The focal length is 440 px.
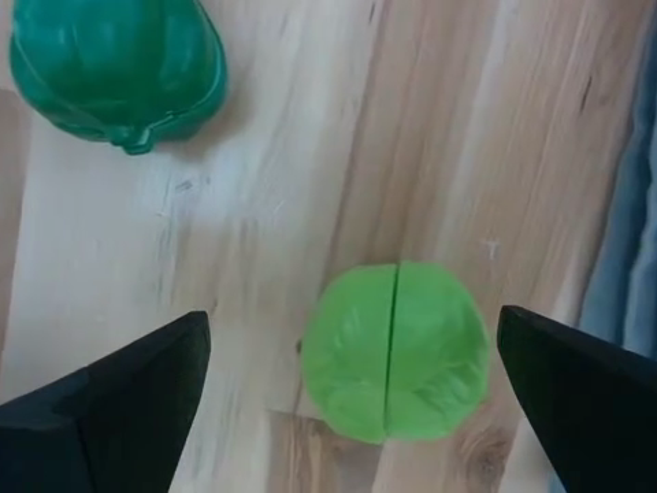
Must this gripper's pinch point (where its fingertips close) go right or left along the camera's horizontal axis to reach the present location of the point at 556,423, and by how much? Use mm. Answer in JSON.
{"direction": "right", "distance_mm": 38}

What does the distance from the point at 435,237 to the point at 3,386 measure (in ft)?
0.50

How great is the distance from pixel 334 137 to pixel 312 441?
3.99 inches

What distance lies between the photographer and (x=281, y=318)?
14.4 centimetres

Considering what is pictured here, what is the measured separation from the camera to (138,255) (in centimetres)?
13.9

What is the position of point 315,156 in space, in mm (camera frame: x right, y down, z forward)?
(-4, -28, 138)

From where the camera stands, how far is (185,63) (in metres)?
0.10

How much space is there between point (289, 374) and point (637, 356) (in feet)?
0.32

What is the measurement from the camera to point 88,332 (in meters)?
0.14

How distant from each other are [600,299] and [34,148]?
185 millimetres

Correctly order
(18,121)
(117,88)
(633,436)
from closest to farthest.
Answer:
1. (633,436)
2. (117,88)
3. (18,121)

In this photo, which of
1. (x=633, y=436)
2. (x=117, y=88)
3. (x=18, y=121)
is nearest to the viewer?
(x=633, y=436)

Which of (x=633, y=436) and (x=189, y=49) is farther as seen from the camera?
(x=189, y=49)

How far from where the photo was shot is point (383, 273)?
0.12m

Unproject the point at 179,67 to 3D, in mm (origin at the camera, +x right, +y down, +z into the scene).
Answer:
(-34, -41, 100)

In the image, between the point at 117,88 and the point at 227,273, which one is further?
the point at 227,273

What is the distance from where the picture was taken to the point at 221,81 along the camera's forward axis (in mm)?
111

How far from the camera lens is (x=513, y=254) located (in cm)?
14.5

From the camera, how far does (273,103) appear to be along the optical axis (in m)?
0.14

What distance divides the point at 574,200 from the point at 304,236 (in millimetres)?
87

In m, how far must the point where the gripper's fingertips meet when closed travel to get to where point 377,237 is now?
0.04

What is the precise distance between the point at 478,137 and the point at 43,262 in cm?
14.4

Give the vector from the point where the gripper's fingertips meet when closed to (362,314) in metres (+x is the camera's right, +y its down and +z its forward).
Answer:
(0.003, -0.003, 0.001)

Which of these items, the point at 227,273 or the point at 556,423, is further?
the point at 227,273

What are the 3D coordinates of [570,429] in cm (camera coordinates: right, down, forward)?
(4.4, 3.3, 8.2)

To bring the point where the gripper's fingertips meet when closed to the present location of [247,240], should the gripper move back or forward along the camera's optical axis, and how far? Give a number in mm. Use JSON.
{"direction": "forward", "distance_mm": 31}

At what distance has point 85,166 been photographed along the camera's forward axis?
13.5 centimetres
